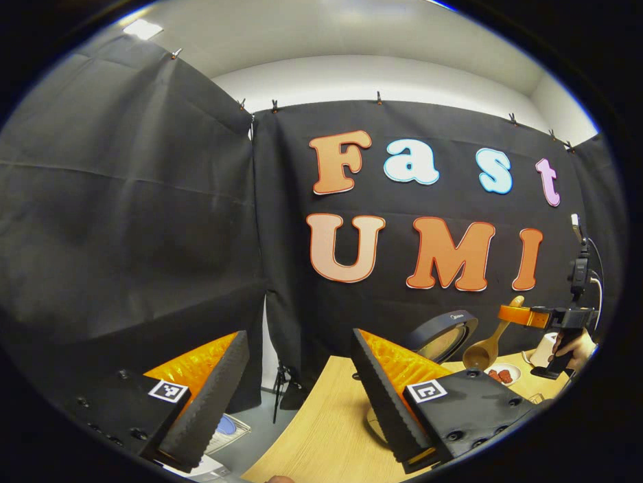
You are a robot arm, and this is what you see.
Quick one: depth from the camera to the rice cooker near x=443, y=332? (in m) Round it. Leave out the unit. 0.31
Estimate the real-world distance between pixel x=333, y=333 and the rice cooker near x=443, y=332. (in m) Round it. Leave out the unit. 0.62
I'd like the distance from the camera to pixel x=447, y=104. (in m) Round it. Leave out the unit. 0.73
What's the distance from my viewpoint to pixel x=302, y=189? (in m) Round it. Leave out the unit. 0.85
